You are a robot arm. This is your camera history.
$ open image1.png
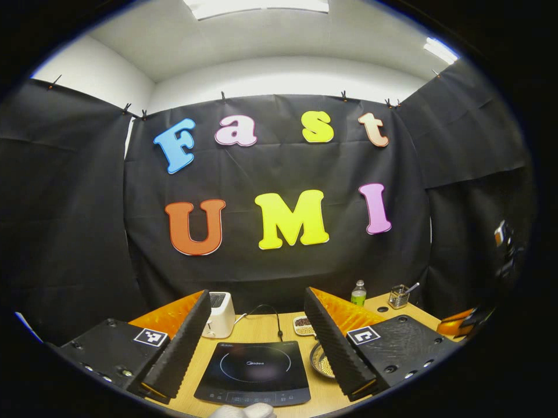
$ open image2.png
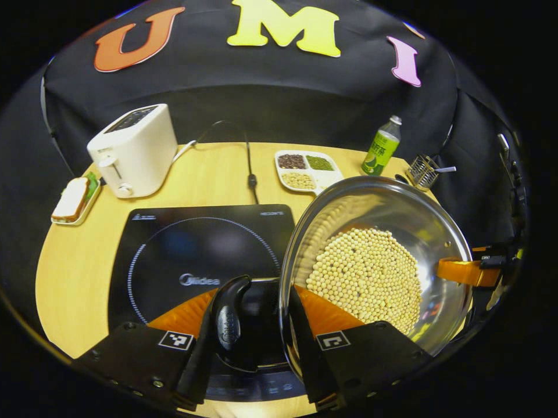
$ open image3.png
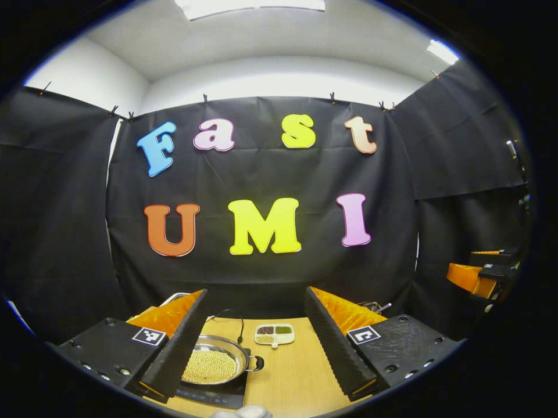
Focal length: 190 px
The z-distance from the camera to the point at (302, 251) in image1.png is 0.824 m.
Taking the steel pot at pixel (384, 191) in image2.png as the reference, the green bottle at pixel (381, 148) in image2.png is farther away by 0.178 m.
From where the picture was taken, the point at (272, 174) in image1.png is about 0.856 m away.
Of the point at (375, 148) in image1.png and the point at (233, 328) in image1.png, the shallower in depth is the point at (233, 328) in image1.png.
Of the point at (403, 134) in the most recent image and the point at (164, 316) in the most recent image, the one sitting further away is the point at (403, 134) in the most recent image.
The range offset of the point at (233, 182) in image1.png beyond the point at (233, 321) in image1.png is 0.240 m.
